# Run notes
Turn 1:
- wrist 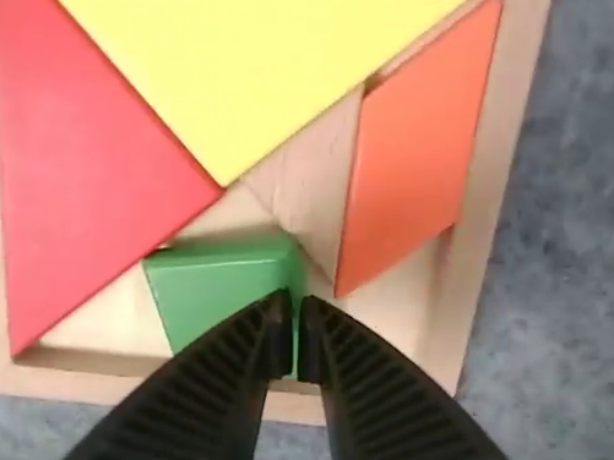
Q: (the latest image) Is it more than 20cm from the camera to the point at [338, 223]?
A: Nope.
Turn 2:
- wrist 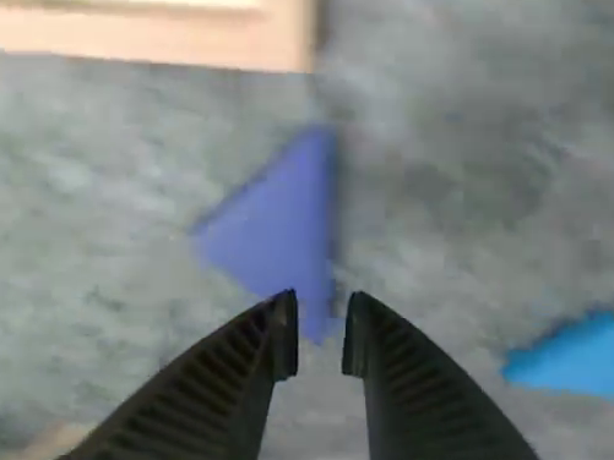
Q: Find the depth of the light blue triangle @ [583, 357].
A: Close to 15.0cm.
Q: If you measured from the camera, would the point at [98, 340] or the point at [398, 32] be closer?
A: The closer one is the point at [398, 32].
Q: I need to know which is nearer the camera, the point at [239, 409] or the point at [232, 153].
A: Pretty sure it's the point at [239, 409].
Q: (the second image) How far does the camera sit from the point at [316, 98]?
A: I'd say 12.8cm.
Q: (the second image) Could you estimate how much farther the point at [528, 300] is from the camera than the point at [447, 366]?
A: Approximately 4.8cm.
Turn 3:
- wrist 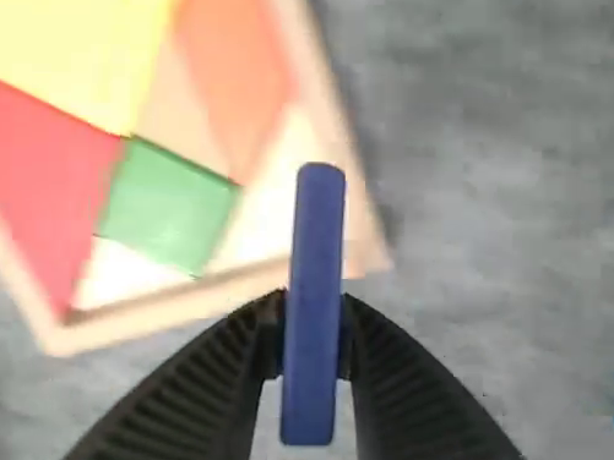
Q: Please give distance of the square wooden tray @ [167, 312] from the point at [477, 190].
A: Close to 10.7cm.
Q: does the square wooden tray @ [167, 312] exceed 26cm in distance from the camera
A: Nope.
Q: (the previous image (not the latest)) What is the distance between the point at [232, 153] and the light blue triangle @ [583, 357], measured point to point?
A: The distance is about 10.8cm.
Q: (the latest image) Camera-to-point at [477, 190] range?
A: The camera is 16.9cm from the point at [477, 190].
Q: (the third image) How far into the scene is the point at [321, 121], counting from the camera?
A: Approximately 15.8cm.
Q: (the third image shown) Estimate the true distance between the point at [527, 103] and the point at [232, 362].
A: Around 11.3cm.
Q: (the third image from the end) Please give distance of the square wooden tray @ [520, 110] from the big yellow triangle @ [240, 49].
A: That's roughly 6.2cm.
